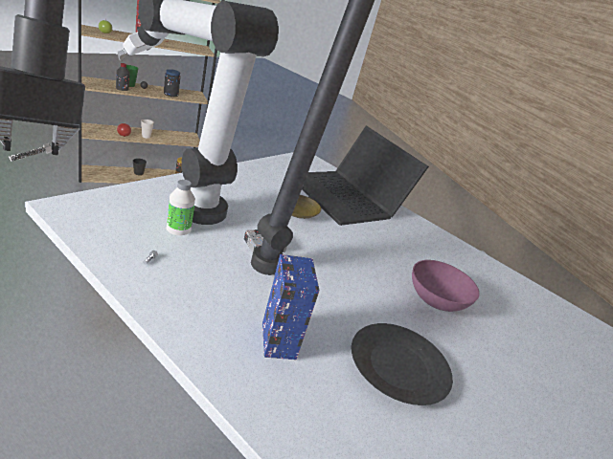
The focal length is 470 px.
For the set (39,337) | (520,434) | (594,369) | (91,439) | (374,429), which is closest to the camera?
(374,429)

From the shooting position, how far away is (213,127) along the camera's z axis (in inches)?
41.54

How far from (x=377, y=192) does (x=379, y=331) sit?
635mm

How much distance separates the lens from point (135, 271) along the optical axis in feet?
3.18

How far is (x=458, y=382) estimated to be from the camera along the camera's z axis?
92.5cm

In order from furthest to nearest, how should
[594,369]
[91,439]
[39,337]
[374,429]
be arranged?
[39,337] > [91,439] > [594,369] > [374,429]

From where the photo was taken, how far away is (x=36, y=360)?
66.63 inches

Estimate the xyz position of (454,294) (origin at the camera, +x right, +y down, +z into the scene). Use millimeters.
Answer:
(371, 162, 1168)

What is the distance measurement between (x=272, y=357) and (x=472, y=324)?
515 mm

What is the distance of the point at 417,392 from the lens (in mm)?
864

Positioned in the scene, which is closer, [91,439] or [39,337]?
[91,439]

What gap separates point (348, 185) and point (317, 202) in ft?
0.64

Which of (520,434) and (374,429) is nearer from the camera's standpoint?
(374,429)

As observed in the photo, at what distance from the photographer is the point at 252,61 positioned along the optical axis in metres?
0.98

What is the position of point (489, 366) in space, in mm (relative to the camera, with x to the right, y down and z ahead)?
(388, 291, 986)

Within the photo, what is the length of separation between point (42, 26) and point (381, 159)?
1104 millimetres

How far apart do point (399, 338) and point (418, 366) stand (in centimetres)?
7.1

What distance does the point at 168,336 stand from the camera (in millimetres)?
843

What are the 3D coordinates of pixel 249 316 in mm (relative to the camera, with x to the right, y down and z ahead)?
(-114, 176, 936)

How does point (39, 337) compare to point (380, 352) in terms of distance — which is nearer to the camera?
point (380, 352)

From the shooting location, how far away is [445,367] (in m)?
0.93

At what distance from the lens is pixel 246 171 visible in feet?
4.93

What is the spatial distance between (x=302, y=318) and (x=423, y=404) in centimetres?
26.7
